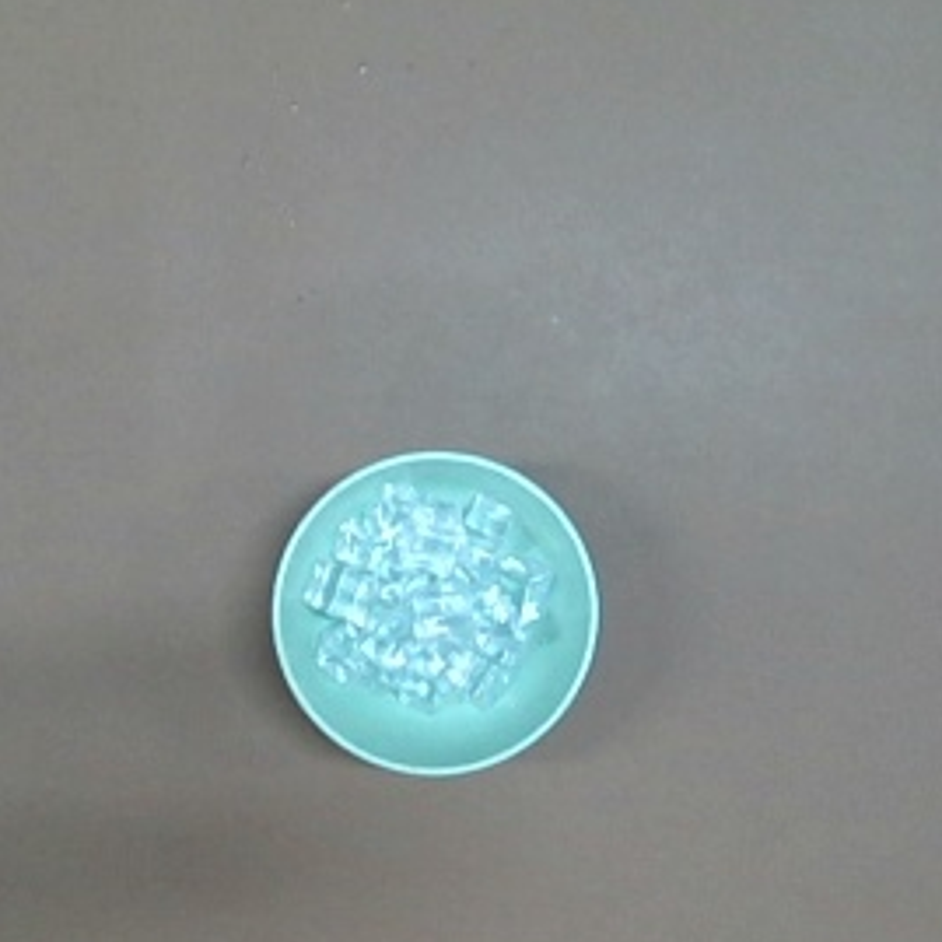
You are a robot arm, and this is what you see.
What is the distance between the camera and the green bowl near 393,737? 58.9 centimetres
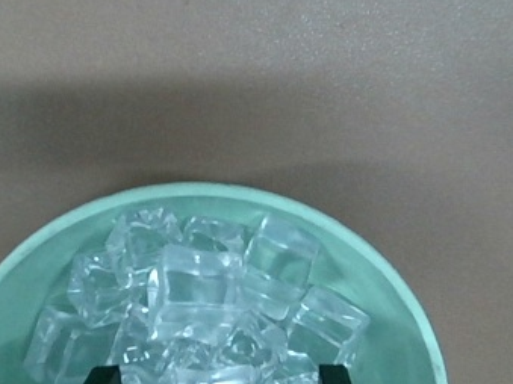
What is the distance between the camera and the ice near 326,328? 18.1 centimetres
